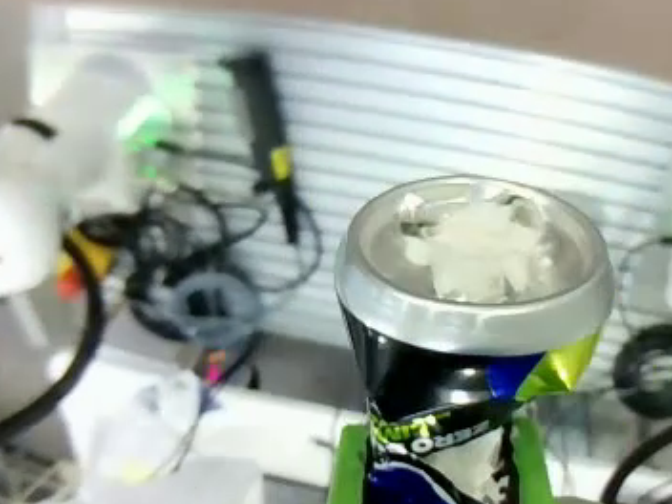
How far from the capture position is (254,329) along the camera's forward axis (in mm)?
1047

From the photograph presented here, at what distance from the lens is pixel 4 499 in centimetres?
237.6

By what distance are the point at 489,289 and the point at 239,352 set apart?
948 mm

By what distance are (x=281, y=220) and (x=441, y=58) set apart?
1.008ft

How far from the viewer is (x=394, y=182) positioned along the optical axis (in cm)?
86.2

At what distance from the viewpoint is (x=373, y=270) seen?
4.79 inches

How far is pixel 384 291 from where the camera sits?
11.8cm

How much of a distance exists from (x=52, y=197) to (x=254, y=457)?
1.892 ft

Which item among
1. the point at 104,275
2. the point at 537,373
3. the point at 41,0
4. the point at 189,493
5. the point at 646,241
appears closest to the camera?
the point at 537,373

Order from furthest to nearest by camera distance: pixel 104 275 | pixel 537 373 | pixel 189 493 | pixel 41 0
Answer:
pixel 104 275 → pixel 189 493 → pixel 41 0 → pixel 537 373

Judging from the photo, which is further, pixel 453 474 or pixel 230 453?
pixel 230 453

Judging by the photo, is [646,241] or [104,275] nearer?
[646,241]

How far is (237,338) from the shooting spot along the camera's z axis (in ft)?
3.378

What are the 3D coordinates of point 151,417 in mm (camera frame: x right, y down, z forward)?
(-291, 253, 1049)

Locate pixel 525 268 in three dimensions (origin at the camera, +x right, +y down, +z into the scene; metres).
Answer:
(0.032, 0.003, 0.117)

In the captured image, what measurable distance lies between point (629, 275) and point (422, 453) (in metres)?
0.800

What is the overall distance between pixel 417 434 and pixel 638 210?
0.768m

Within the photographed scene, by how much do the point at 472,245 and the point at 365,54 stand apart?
69.5 cm

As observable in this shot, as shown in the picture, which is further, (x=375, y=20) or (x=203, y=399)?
(x=203, y=399)

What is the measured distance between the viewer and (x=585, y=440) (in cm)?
92.6

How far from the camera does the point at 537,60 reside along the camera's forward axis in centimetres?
73.3

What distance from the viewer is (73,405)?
3.562 feet

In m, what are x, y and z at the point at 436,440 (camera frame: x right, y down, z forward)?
(0.018, 0.034, 0.122)
